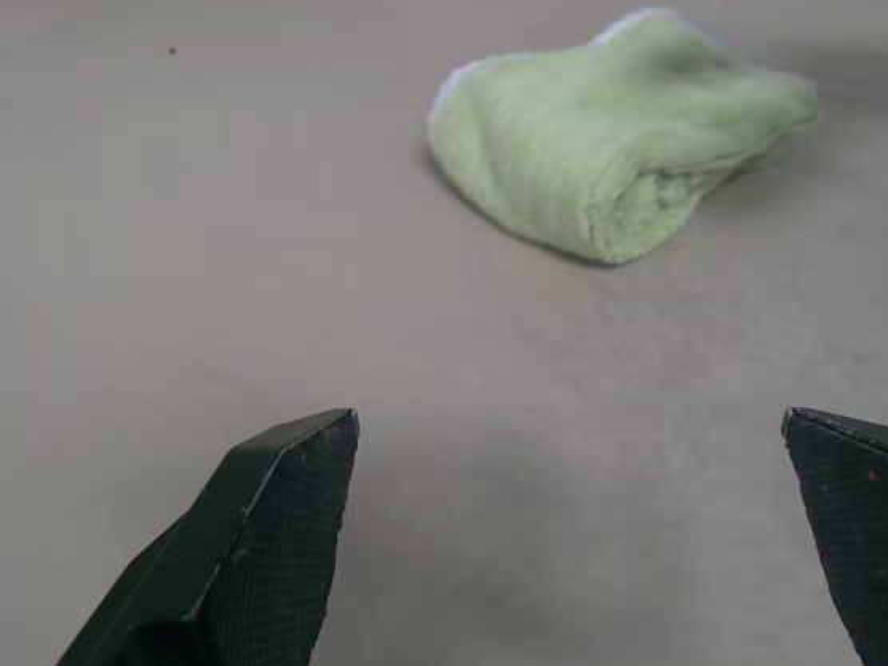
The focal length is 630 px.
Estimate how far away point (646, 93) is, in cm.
26.0
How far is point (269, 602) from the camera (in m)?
0.069
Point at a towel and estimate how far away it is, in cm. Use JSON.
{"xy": [591, 147], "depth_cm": 22.6}
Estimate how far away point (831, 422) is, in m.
0.090
